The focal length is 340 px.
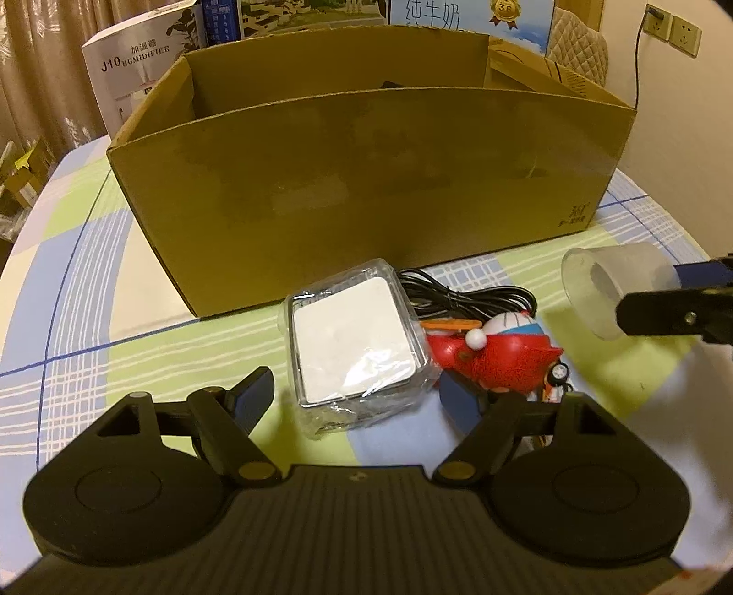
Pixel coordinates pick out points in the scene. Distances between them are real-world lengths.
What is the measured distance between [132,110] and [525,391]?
1.428 feet

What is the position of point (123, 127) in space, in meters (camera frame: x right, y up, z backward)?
(-0.114, 0.080, -0.124)

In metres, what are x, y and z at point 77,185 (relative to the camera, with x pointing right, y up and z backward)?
(-0.381, 0.143, -0.332)

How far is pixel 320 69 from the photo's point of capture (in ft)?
0.932

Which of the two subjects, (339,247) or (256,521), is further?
(339,247)

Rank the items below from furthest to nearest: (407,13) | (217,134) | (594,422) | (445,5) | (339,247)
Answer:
(407,13)
(445,5)
(339,247)
(217,134)
(594,422)

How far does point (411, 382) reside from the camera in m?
0.136

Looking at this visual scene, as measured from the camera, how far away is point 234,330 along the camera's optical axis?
204mm

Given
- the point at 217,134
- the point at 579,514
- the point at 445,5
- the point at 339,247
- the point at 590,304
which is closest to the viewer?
the point at 579,514

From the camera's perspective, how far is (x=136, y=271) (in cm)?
23.6

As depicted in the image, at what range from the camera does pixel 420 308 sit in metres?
0.206

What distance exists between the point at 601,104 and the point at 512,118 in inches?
3.17

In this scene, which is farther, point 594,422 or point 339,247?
point 339,247

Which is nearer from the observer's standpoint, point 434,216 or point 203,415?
point 203,415

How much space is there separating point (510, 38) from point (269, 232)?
485 mm

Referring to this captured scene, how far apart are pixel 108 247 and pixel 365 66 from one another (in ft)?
1.005

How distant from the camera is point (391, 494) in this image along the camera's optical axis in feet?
0.178

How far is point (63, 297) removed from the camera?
0.218 metres

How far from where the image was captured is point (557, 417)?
7.5 cm

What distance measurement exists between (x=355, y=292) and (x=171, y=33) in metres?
0.329

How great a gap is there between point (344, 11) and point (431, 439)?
43.8 centimetres

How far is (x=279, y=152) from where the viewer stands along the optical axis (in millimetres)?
136

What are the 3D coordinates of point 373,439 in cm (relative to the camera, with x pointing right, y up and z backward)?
(0.8, -7.6, -16.2)
